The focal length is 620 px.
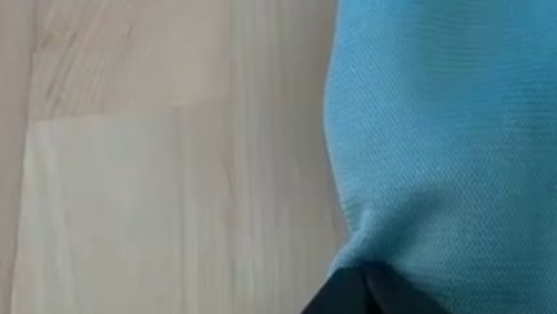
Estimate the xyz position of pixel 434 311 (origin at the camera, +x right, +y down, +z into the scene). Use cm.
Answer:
(2.1, 2.1, 8.1)

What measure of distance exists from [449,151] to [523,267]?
22 mm

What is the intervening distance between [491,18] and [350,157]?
36 millimetres

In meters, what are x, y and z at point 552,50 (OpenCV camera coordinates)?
(0.047, -0.018, 0.105)

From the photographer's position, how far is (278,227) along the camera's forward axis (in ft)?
0.398

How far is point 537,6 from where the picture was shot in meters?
0.108

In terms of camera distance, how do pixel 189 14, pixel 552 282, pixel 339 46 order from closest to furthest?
pixel 552 282, pixel 339 46, pixel 189 14

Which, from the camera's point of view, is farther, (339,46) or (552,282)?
(339,46)

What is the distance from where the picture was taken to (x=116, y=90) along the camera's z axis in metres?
0.136

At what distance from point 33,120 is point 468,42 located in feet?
0.304

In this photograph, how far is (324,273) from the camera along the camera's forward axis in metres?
0.117

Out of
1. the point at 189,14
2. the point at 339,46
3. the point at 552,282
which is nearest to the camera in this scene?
the point at 552,282

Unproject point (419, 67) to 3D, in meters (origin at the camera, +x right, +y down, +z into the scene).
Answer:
(0.025, -0.016, 0.110)

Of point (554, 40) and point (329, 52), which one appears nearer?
point (554, 40)

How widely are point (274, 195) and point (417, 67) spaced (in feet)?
0.122

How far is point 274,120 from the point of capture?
128mm

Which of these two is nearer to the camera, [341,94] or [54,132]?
[341,94]

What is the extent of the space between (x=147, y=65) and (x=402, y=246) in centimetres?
7.0

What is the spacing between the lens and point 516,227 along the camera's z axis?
0.098 metres

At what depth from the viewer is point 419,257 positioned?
9.9cm

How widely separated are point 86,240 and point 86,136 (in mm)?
23

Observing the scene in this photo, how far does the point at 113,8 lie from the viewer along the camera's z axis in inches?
5.62

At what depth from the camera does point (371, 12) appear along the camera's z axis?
11.6cm
